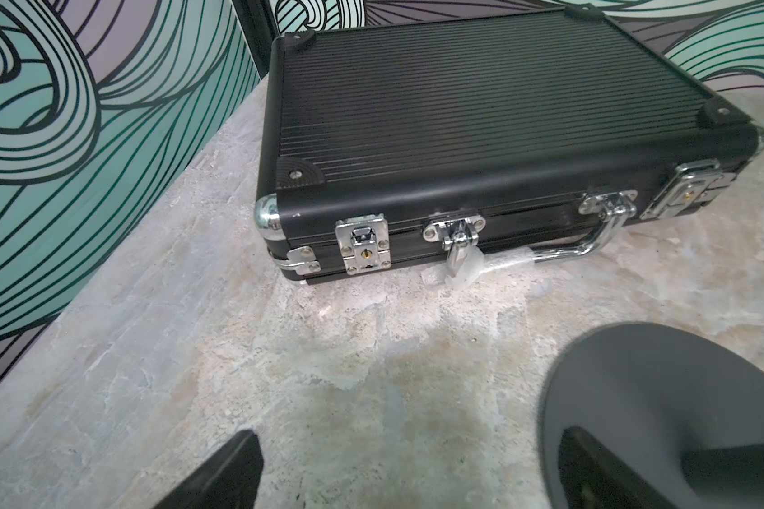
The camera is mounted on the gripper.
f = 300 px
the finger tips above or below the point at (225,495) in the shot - above
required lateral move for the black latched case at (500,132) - right
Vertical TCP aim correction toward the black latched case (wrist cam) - up
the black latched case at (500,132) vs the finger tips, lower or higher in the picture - higher
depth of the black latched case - 7.2 in
